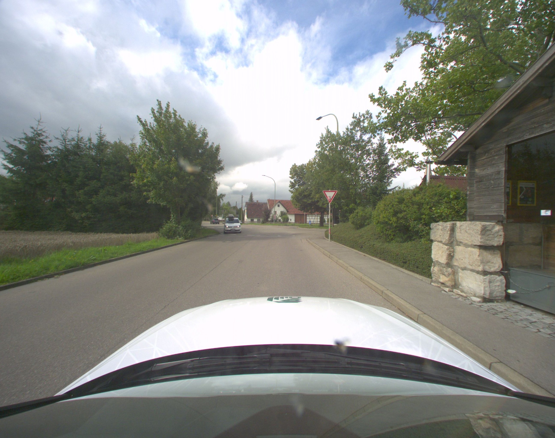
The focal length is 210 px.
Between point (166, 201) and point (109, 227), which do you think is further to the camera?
point (109, 227)

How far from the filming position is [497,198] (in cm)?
396

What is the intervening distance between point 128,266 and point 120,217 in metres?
14.3

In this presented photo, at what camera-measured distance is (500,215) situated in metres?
3.99

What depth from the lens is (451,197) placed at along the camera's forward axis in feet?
17.6

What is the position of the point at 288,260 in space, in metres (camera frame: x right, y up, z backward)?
(0.26, -1.53, -7.53)

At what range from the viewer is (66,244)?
803cm

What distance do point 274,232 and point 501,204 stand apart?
18.8 meters

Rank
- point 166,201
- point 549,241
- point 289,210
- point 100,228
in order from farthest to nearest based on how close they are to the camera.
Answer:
point 289,210, point 100,228, point 166,201, point 549,241

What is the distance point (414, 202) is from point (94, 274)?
918 cm

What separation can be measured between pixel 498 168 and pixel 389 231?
3.21 m

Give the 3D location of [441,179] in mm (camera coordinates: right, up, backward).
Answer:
(5291, 1241, -6851)

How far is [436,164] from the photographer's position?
442cm

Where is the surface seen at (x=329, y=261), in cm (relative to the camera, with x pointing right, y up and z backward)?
(172, -153, -744)

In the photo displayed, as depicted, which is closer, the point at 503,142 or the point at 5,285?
the point at 503,142

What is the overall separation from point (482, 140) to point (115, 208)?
22.2 meters

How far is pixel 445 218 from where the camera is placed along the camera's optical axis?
4.88 metres

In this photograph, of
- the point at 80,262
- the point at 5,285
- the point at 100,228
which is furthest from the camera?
the point at 100,228

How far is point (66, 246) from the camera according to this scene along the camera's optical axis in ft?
26.1

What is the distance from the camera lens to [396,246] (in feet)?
20.1

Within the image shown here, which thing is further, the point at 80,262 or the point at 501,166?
the point at 80,262

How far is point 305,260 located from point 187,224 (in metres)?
11.2

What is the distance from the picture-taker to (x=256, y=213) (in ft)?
219
